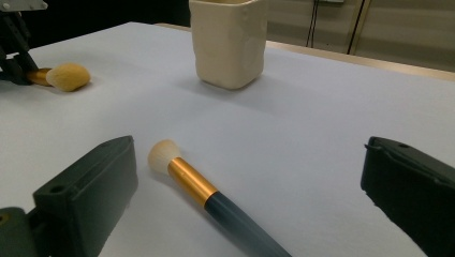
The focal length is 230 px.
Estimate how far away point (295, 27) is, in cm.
144.0
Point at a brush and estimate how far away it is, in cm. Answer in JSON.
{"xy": [167, 163], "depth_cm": 18.9}
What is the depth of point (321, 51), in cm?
48.8
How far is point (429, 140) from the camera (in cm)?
22.6
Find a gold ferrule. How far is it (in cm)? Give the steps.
Position in the image: (185, 175)
Edges: (182, 187), (198, 172)
Size in the image = √((198 - 182)² + (187 - 172)²) = 22 px
Physical size ≈ 1.6 cm
Depth = focal length · physical size / size in the image = 230 · 1.6 / 22 = 16.7 cm
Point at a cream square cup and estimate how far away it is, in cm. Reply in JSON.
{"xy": [228, 20], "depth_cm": 25.9}
